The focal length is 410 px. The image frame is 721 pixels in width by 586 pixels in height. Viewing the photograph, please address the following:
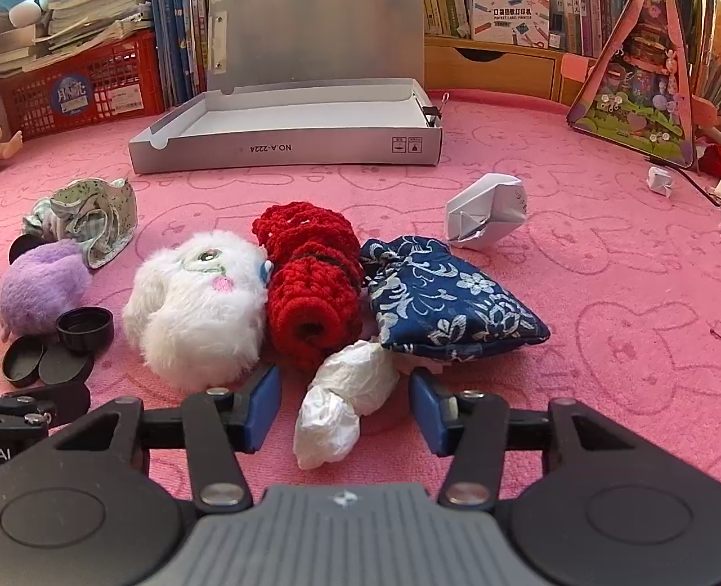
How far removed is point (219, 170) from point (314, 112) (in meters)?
0.187

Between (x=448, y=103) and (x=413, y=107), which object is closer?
(x=413, y=107)

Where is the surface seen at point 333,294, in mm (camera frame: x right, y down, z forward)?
(-11, 1, 169)

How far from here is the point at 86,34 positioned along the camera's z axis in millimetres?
458

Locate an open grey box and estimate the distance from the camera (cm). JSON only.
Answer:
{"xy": [290, 139], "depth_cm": 34.4}

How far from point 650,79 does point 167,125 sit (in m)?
0.592

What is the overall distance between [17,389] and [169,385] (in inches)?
3.94

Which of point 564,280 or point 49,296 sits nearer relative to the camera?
point 49,296

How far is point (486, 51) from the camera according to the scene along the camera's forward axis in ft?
1.703

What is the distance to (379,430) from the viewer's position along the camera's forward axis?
0.165 metres

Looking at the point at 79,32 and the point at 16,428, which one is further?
the point at 79,32

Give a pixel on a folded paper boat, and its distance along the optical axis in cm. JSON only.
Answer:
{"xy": [486, 212], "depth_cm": 23.9}

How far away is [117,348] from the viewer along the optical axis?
196 millimetres

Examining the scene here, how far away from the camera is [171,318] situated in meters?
0.159

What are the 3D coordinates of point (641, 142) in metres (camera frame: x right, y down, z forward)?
(0.360, -0.184, 0.419)

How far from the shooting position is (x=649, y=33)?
1.123 ft

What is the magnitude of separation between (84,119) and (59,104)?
2.64 inches

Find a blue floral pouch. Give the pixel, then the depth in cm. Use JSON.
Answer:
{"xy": [440, 302], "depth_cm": 16.8}

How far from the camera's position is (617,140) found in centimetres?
43.8

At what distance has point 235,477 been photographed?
63 millimetres

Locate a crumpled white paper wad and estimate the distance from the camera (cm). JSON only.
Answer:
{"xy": [345, 404], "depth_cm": 15.0}
